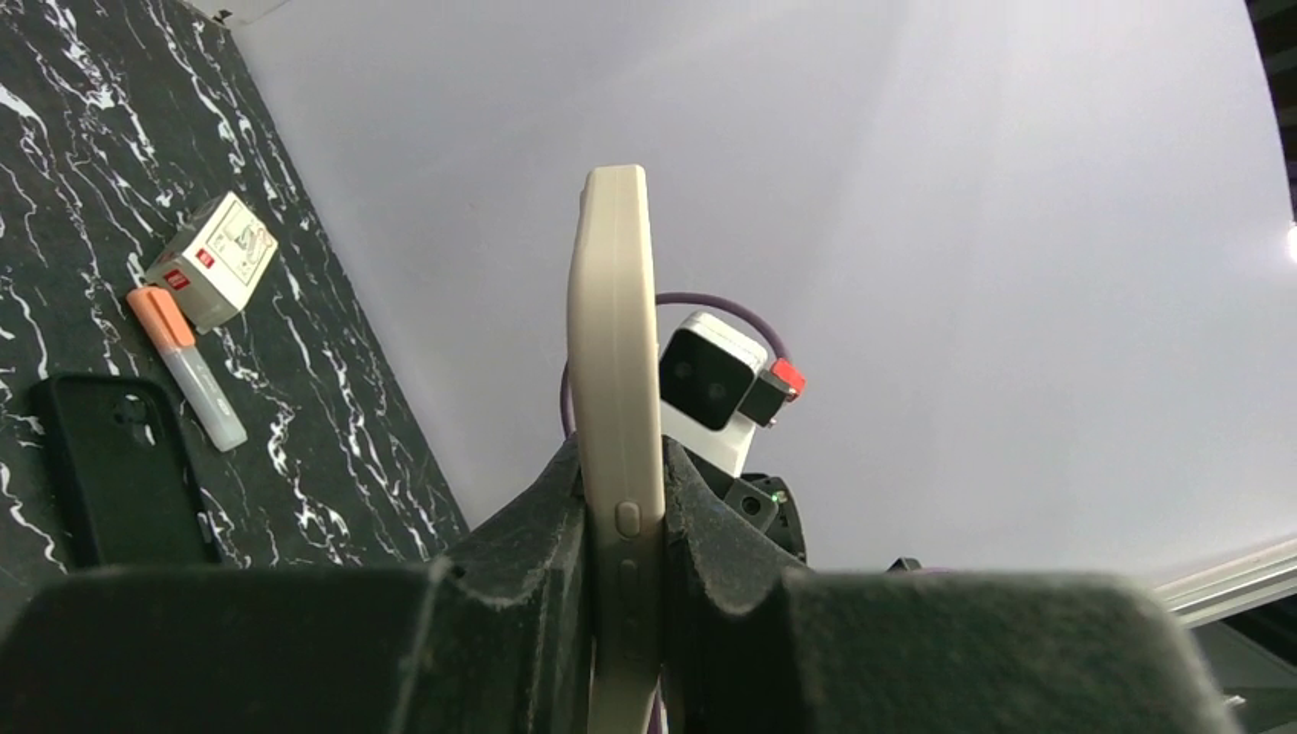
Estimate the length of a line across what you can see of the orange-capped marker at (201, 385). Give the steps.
Actual span ~ 11.8 cm
Endpoints: (142, 286), (238, 446)
Apparent span = sqrt((238 - 142)**2 + (446 - 286)**2) = 187 px
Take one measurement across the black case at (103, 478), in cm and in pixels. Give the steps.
Actual span ~ 7.9 cm
Endpoints: (52, 493), (187, 454)
Apparent span = sqrt((187 - 52)**2 + (493 - 454)**2) = 141 px
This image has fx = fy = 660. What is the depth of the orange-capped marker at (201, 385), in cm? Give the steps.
Distance = focal length * actual span / apparent span = 660 * 11.8 / 187 = 41.6 cm
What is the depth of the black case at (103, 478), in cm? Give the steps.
Distance = focal length * actual span / apparent span = 660 * 7.9 / 141 = 37.0 cm
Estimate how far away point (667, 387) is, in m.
0.303
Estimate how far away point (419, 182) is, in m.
0.751
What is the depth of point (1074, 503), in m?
0.748
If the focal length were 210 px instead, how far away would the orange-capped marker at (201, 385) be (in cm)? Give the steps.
Distance = focal length * actual span / apparent span = 210 * 11.8 / 187 = 13.3 cm
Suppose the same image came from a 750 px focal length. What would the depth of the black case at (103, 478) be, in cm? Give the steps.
Distance = focal length * actual span / apparent span = 750 * 7.9 / 141 = 42.0 cm
